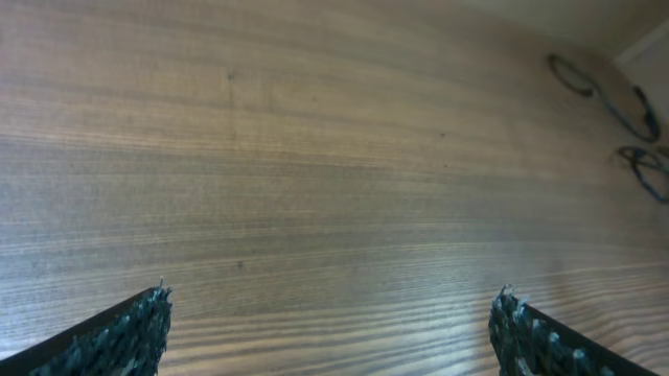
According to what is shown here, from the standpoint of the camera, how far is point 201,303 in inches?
8.10

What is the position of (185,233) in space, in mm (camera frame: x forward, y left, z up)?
(224, 99, -29)

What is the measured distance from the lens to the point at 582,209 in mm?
433

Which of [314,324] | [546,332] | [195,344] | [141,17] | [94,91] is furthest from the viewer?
[141,17]

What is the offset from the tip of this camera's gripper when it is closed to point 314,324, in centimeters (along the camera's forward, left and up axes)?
(13.1, 1.3, -5.7)

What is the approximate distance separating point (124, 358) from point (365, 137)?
11.35 inches

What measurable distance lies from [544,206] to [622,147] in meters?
0.332

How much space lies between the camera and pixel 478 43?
0.575 metres

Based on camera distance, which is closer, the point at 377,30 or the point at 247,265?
the point at 247,265

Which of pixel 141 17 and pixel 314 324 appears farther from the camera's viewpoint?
pixel 141 17

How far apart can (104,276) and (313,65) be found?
27.6cm

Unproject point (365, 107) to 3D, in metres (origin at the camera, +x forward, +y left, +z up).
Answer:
(0.365, -0.032, 0.088)

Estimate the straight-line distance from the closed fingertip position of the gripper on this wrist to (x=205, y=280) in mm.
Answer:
146

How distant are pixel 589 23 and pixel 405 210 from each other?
76.4 centimetres

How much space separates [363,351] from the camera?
0.230 meters

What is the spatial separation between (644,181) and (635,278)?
0.246 m

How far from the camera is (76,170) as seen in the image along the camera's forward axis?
217 millimetres

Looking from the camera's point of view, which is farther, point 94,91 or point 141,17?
point 141,17

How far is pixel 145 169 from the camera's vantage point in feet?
0.771

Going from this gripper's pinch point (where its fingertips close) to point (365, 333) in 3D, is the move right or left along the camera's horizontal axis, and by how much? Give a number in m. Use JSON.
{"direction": "right", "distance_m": 0.022}

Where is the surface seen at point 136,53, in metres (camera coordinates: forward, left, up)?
(0.283, 0.167, 0.114)

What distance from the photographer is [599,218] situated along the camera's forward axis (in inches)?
17.26

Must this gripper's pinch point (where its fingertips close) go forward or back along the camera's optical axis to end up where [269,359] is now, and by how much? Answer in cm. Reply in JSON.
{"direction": "forward", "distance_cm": 11.0}

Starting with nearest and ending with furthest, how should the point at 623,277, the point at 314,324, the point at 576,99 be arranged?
the point at 314,324
the point at 623,277
the point at 576,99

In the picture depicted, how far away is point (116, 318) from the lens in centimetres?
7.3

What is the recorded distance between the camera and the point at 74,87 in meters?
0.246

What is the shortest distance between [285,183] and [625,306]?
392 millimetres
